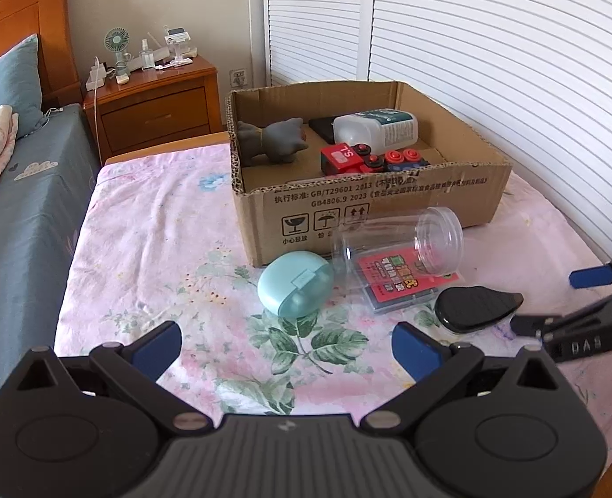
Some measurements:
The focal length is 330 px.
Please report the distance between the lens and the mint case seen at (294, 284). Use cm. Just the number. 23.0
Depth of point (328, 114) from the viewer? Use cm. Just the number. 43.7
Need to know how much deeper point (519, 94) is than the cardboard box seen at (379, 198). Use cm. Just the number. 19.2
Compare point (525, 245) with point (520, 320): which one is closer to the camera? point (520, 320)
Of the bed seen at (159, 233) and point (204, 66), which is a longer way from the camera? point (204, 66)
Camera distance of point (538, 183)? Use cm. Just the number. 47.0
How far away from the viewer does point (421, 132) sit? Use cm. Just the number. 40.4
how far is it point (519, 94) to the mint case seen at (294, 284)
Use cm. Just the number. 52.4
